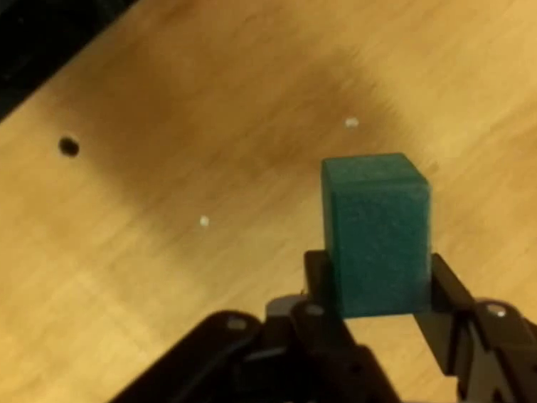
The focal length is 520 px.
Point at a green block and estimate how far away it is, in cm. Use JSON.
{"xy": [375, 184], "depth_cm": 14.2}
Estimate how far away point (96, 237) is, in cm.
24.5
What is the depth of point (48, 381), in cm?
25.9
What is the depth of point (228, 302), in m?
0.26
